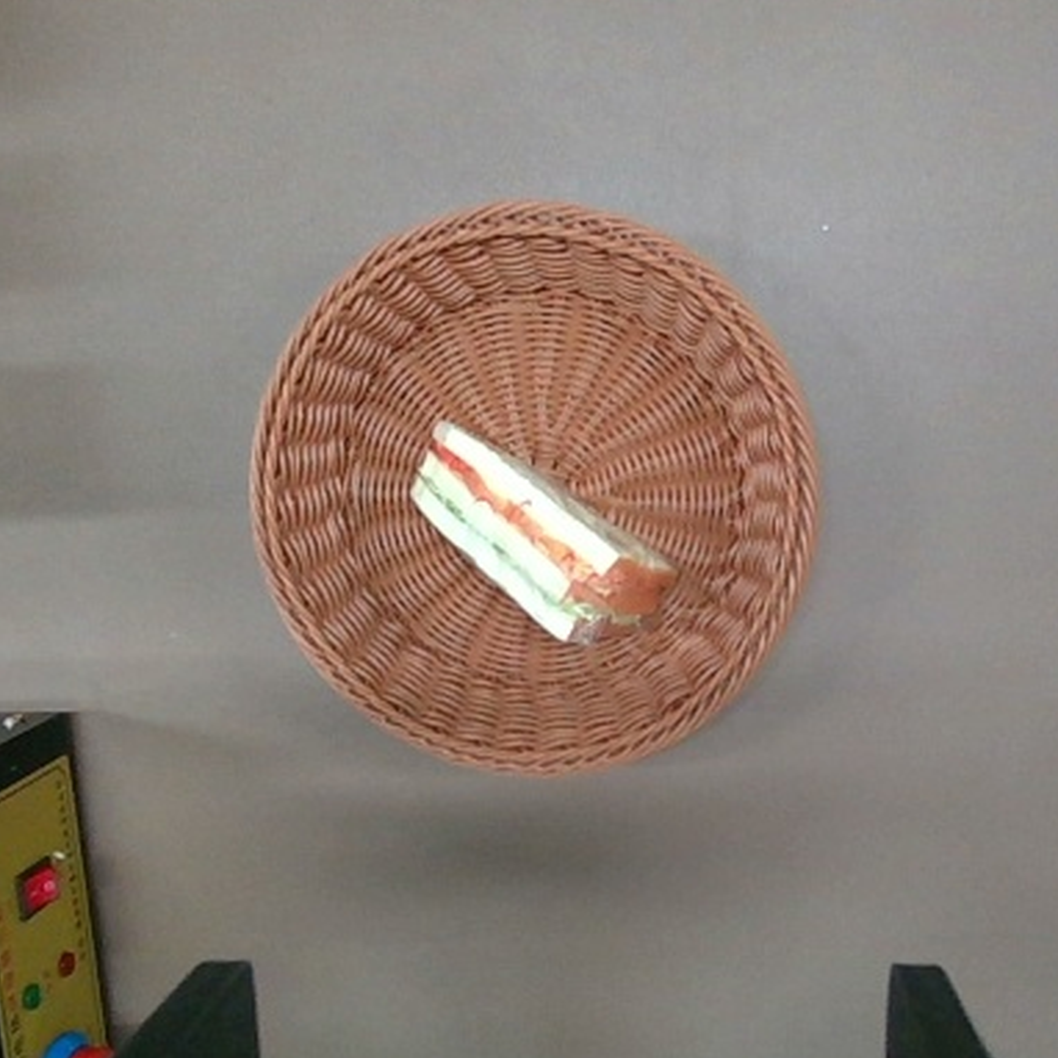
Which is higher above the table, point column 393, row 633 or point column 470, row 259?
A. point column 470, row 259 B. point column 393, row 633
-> A
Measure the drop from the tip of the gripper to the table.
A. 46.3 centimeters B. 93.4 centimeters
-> A
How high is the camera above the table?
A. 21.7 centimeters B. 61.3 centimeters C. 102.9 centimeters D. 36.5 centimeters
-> B
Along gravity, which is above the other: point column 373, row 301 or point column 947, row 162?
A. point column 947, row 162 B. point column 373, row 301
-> B
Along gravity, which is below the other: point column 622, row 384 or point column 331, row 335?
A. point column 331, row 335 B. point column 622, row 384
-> B
